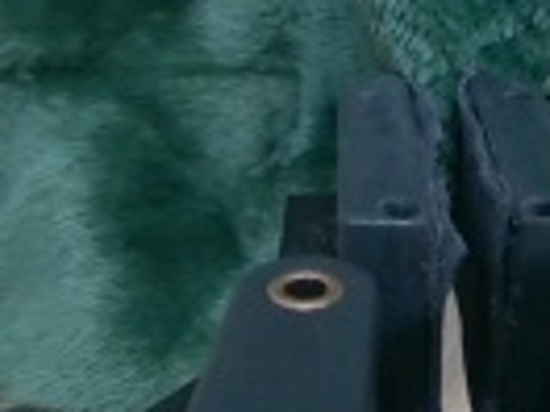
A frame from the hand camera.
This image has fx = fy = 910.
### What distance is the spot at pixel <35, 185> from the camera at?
The camera is 15.2 cm from the spot at pixel <35, 185>.

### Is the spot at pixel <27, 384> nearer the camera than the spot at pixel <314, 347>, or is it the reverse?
The nearer one is the spot at pixel <314, 347>.

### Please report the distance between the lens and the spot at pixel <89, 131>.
Close to 15.3 cm.

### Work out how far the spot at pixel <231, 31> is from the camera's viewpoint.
Somewhere near 15.9 cm.

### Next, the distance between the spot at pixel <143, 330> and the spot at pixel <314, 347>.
7.5 cm or so.

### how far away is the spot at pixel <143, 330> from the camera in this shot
13.8 cm or so.

